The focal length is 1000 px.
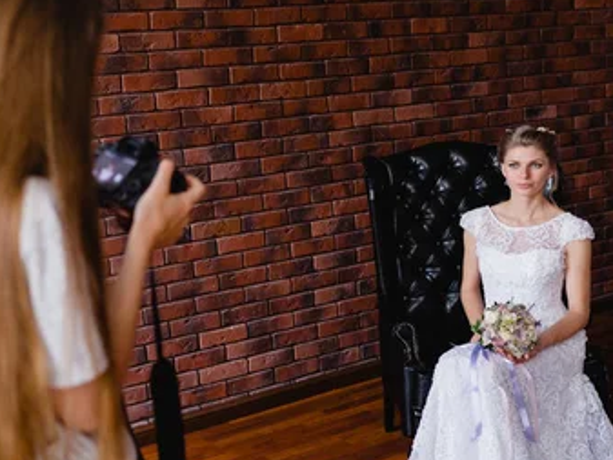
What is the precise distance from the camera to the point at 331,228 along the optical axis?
4574 mm

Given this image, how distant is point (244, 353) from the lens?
14.3 feet

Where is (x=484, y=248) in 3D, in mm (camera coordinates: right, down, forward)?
(623, 65, 3583)

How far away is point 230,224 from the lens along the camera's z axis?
4.24 meters

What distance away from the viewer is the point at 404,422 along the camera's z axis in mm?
3708

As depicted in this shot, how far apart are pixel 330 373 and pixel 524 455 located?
5.29 feet

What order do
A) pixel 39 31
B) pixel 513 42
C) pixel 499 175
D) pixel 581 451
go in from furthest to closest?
pixel 513 42 → pixel 499 175 → pixel 581 451 → pixel 39 31

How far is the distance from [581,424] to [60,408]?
2576 mm

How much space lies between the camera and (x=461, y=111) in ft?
16.1

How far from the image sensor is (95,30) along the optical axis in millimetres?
1165

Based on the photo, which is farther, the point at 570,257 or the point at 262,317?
the point at 262,317

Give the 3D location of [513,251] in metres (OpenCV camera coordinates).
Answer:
(0.71, 0.08, 3.51)

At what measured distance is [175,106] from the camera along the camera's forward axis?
4007mm

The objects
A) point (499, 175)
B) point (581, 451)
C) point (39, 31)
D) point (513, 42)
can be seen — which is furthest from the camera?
point (513, 42)

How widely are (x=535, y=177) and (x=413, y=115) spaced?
4.37 feet

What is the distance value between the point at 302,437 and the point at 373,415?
38 centimetres

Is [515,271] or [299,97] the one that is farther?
[299,97]

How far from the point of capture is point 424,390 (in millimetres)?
3575

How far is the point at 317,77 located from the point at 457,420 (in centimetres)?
179

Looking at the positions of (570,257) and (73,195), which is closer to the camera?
(73,195)

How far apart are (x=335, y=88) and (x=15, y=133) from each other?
3.46 metres

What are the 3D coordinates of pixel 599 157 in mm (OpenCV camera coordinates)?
(1570, -390, 5564)

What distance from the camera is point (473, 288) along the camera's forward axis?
3678 mm
